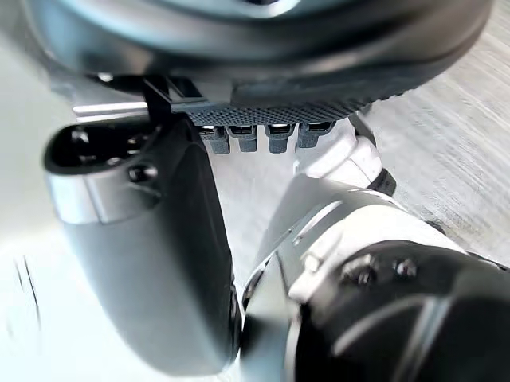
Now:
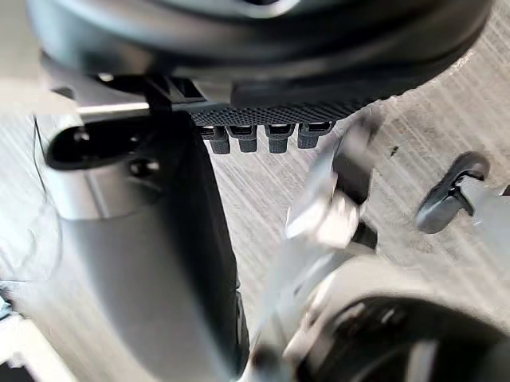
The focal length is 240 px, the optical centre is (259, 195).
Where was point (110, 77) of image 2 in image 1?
on the gripper
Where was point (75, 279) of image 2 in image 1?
[67, 351]
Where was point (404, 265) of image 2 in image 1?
hidden
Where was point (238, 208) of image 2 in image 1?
hidden
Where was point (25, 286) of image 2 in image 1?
[16, 360]
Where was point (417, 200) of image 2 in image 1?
hidden
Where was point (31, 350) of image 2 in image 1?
out of view
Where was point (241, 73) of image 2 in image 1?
on the gripper
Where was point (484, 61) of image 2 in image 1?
[429, 125]
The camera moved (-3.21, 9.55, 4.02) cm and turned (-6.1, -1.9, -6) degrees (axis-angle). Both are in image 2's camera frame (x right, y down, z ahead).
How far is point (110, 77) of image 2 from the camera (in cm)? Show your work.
In image 1: it moves with the camera, so can't triangulate
Depth by eye ≈ 4.6 cm
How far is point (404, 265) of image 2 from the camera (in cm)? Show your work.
In image 1: hidden, so can't triangulate
Depth by eye ≈ 61.2 cm
